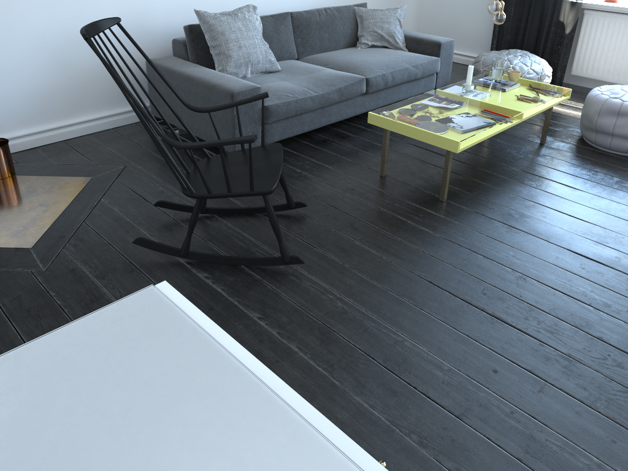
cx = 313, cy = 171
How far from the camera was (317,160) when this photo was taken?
346 centimetres

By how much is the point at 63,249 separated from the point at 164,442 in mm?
7685

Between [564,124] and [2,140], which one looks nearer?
[2,140]

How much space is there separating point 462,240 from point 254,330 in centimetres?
115

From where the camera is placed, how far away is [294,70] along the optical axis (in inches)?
156

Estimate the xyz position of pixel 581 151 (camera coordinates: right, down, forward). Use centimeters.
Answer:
(183, -14, 369)

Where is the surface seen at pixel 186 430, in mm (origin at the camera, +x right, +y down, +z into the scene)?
(-2124, 4303, 8969)

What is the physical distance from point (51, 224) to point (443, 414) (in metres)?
2.04

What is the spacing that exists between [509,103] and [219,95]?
8.42 metres

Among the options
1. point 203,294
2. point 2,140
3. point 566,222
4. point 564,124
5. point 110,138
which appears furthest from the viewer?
point 564,124

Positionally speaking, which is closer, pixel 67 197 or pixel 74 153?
pixel 67 197

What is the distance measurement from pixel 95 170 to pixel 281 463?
711 cm

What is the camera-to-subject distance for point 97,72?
12.2ft

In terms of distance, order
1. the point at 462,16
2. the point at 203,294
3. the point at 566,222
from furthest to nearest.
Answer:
the point at 462,16, the point at 566,222, the point at 203,294

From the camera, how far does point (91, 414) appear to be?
9013 mm

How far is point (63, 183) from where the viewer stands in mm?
3087

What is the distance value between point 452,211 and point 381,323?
1013 millimetres

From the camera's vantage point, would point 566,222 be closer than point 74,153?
Yes

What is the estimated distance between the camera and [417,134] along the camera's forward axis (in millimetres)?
2895

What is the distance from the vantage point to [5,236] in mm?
2578

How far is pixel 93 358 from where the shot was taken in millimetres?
9456

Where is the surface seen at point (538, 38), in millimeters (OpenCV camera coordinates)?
(2089, -1229, 5020)

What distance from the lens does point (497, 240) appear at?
2.64 m
